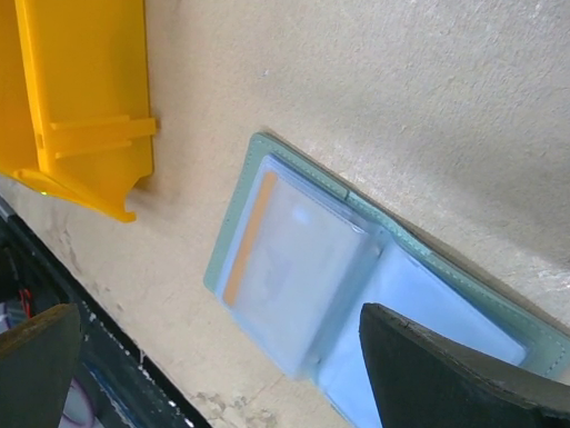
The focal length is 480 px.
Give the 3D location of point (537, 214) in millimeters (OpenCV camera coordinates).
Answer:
(86, 0, 177)

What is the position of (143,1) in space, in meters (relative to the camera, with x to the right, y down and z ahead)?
(-0.082, -0.123, 0.275)

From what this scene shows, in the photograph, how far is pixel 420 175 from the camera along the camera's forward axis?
199 mm

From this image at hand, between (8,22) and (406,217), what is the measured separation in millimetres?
285

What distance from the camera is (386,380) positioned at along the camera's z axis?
0.12m

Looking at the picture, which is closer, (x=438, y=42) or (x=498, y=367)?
(x=498, y=367)

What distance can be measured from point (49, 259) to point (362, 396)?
0.34 metres

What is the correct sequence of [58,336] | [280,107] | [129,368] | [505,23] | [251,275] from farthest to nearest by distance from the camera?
[129,368] > [251,275] > [280,107] > [505,23] > [58,336]

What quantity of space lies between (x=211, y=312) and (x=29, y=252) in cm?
26.3

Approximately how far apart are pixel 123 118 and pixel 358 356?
0.18 metres

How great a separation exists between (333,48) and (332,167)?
0.05m

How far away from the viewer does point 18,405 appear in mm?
94

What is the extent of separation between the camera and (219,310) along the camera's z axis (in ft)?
0.97

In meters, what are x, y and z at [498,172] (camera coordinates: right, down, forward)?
(0.074, -0.014, 0.182)

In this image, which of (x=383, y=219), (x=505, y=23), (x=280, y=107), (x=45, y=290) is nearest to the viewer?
(x=505, y=23)

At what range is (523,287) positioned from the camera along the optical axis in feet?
0.61

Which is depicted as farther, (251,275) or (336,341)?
(251,275)

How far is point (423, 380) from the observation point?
103 millimetres

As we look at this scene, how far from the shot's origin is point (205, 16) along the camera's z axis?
0.25 m

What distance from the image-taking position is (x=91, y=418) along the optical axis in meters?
0.46

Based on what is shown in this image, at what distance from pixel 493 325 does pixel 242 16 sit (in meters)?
0.17

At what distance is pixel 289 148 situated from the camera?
232mm

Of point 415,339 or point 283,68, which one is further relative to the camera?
point 283,68
